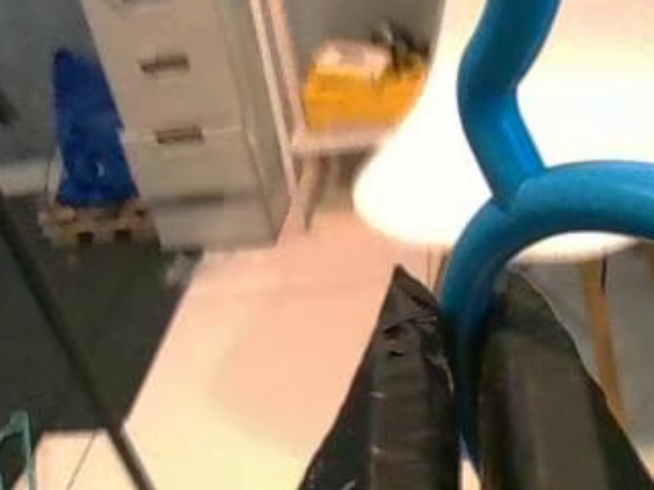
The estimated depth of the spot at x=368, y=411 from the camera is 7.7 cm.
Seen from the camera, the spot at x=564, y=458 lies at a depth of 6.8 cm.
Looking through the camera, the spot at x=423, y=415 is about 7.6 cm away.
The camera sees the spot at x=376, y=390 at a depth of 8.0 cm.
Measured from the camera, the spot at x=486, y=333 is 8.9 cm away.
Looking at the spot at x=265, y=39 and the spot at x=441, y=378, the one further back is the spot at x=265, y=39.
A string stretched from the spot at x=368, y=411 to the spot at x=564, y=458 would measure 1.8 cm.
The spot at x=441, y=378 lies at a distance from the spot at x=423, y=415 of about 0.7 cm.
